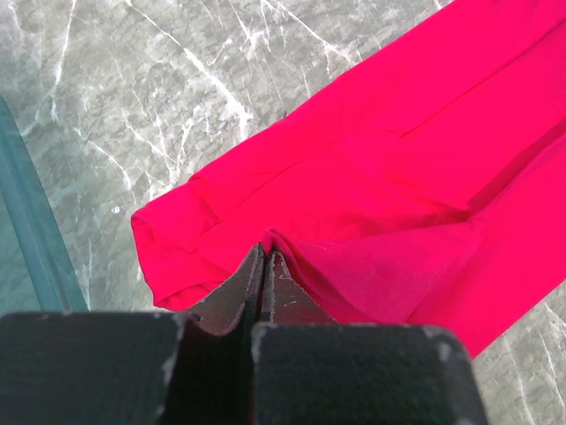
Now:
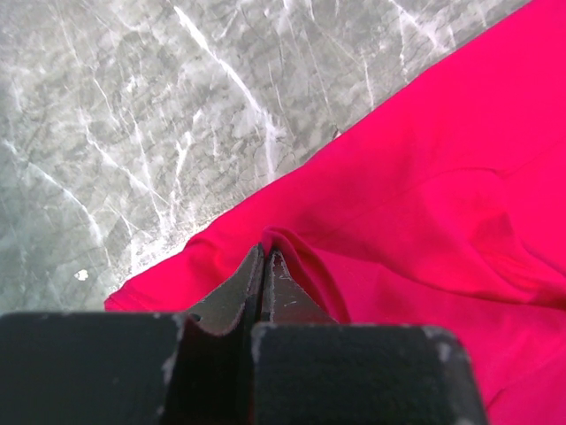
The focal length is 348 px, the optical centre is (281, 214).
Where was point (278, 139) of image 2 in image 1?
[248, 120]
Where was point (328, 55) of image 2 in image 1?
[280, 70]
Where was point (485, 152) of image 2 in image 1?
[385, 120]
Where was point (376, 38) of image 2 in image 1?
[310, 59]
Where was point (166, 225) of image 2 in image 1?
[174, 176]
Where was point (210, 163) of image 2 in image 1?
[204, 136]
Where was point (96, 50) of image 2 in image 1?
[135, 74]
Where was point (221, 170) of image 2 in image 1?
[211, 140]
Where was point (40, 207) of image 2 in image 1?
[92, 167]
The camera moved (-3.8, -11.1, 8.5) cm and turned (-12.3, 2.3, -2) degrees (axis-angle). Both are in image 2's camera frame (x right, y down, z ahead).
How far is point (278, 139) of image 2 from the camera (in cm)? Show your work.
In image 1: (248, 120)
Lens distortion: small
Without the rotation = (248, 120) rotated by (12.3, -2.3, 2) degrees = (235, 31)
Parallax in y = 31 - 139 = -108 px
Pixels from centre = 31 - 214 = -183 px
Depth = (focal length × move down - pixels from centre × move ahead) / parallax = (348 × (-11.1) - (-183) × 8.5) / (-108) = (-3862.8 - (-1555.5)) / (-108) = -2307.3 / (-108) = 21.4 cm
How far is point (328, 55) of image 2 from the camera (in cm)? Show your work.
In image 1: (280, 70)
Lens distortion: small
Without the rotation = (280, 70) rotated by (12.3, -2.3, 2) degrees = (272, -28)
Parallax in y = -28 - 55 = -83 px
Pixels from centre = -28 - 214 = -242 px
Depth = (focal length × move down - pixels from centre × move ahead) / parallax = (348 × (-11.1) - (-242) × 8.5) / (-83) = (-3862.8 - (-2057)) / (-83) = -1805.8 / (-83) = 21.8 cm
